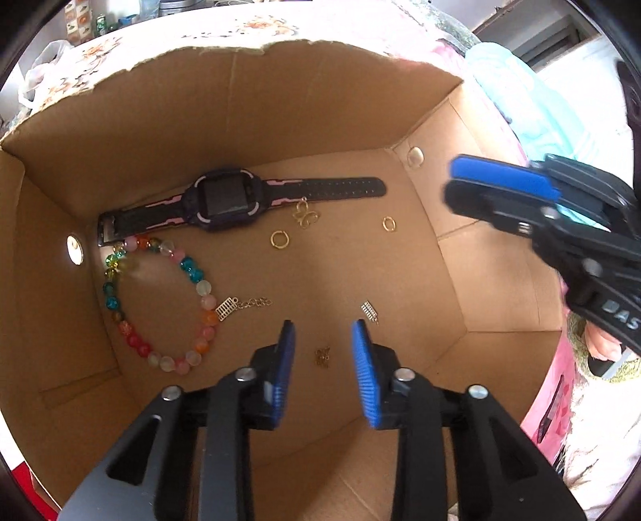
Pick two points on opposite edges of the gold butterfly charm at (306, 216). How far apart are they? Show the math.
Real size ≈ 2.0 cm
Edge pixels: (296, 205), (313, 223)
Size in the image = √((313 - 296)² + (223 - 205)²) = 25 px
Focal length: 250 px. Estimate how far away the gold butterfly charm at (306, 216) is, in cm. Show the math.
Distance = focal length · real size / size in the image = 250 · 2.0 / 25 = 20.0 cm
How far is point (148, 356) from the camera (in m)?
0.13
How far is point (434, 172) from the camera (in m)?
0.21
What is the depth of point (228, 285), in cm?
16.0
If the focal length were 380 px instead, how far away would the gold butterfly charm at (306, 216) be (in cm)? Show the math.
Distance = focal length · real size / size in the image = 380 · 2.0 / 25 = 30.4 cm
